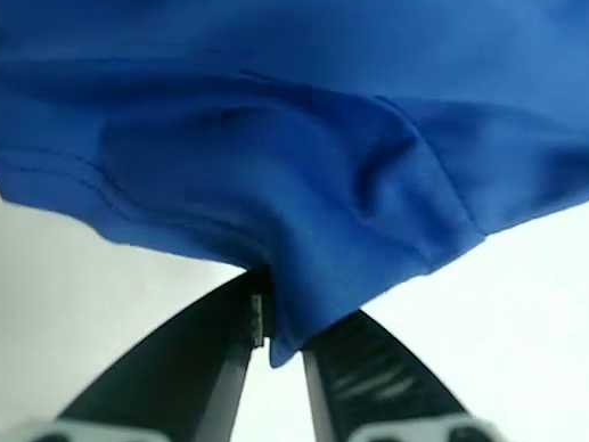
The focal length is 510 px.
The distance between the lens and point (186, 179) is 13.3 centimeters.
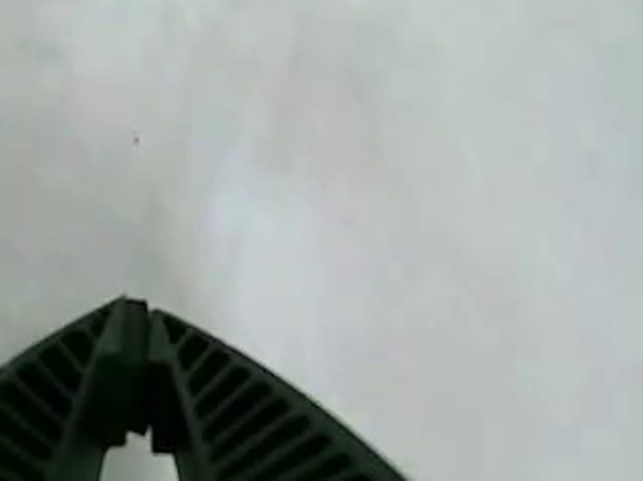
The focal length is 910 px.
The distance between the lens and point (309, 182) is 14.3 centimeters.
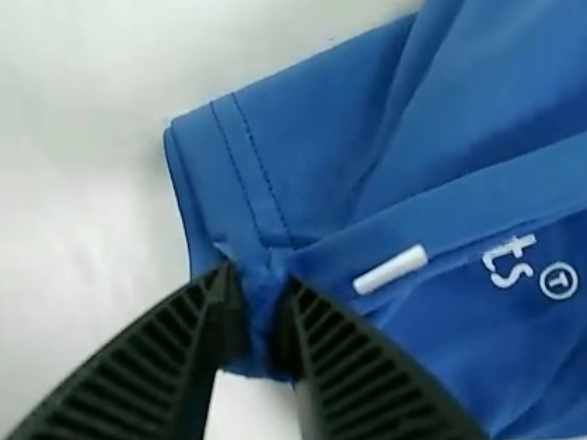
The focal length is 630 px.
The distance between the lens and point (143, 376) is 9.8 centimeters.
